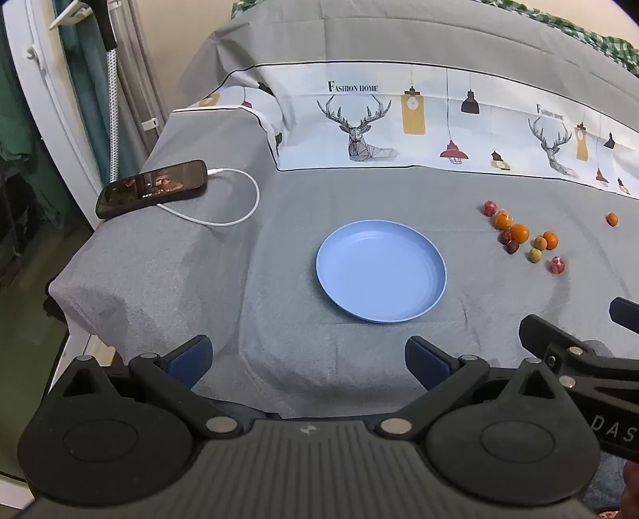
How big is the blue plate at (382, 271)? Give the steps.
True size ≈ 19.7 cm
Edges: (316, 271), (446, 271)
Size in the image = 446 - 316 = 130 px
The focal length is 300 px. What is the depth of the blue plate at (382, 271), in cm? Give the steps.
Distance from the camera = focal length × true size / size in the image = 300 × 19.7 / 130 = 45.5 cm
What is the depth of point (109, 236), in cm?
30.6
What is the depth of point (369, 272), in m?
0.45
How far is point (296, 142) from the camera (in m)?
0.69
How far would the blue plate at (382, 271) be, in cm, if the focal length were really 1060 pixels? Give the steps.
Distance from the camera = focal length × true size / size in the image = 1060 × 19.7 / 130 = 160.6 cm
